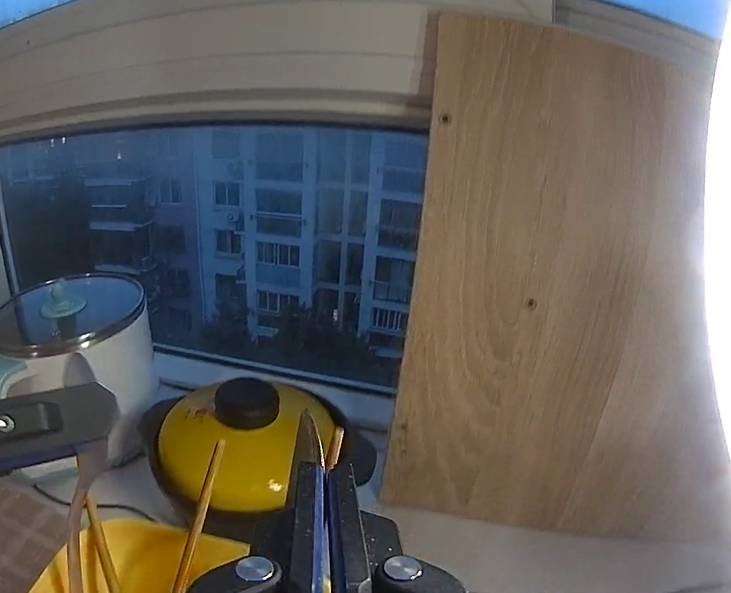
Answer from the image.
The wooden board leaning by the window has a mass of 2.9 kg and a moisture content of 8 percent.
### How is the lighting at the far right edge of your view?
Very bright and overexposed

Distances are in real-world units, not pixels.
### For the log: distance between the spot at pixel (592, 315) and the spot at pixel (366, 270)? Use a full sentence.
A string stretched from the spot at pixel (592, 315) to the spot at pixel (366, 270) would measure 22.7 cm.

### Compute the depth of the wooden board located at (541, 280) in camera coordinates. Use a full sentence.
The range from the camera to the wooden board located at (541, 280) is 33.0 cm.

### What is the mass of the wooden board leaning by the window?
The wooden board has a mass of 2.9 kg.

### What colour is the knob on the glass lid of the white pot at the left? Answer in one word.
Green

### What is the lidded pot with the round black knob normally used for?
It is normally used for cooking food such as soups and stews.

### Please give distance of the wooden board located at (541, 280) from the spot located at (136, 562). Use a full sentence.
The distance from the wooden board located at (541, 280) to the spot located at (136, 562) is 31.9 cm.

